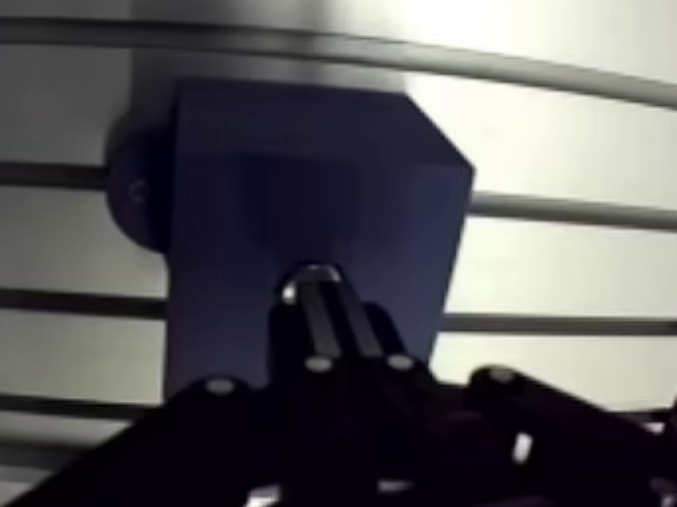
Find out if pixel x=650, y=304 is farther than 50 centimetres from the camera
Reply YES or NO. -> NO
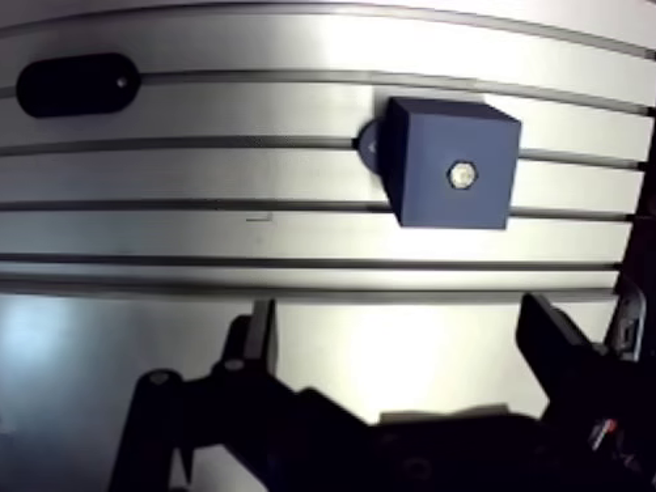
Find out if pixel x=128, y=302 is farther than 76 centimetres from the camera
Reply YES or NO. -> NO
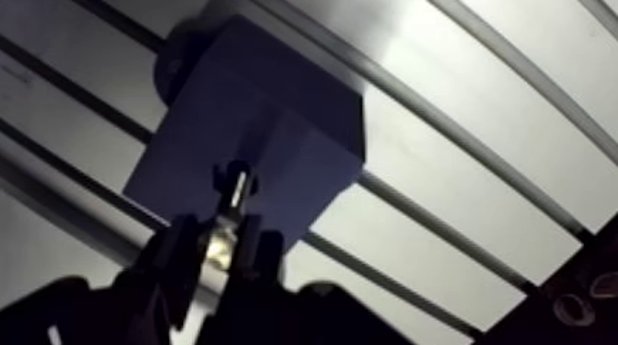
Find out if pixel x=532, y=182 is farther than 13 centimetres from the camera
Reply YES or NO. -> YES
